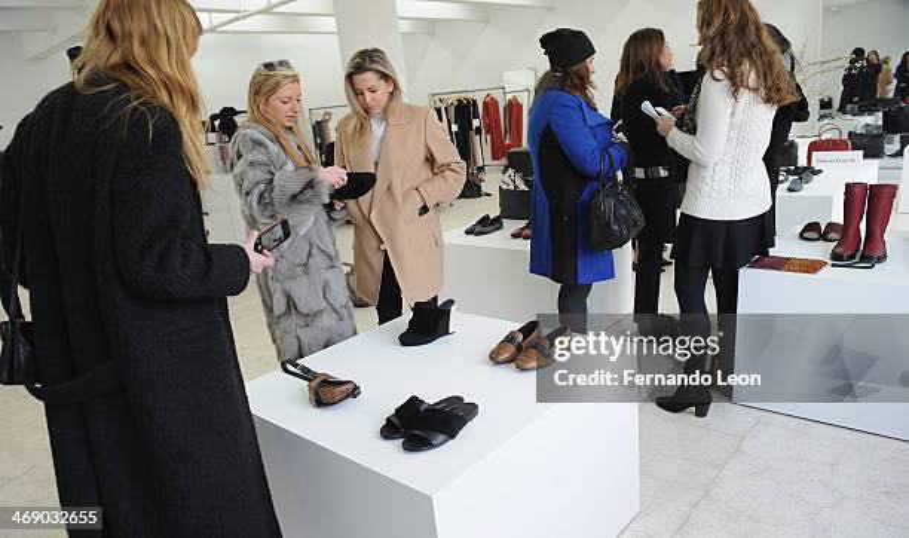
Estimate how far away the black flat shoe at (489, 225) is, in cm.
370.3
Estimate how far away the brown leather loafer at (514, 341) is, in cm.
175.0
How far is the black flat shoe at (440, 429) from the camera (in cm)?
138.4
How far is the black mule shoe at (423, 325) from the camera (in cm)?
196.1
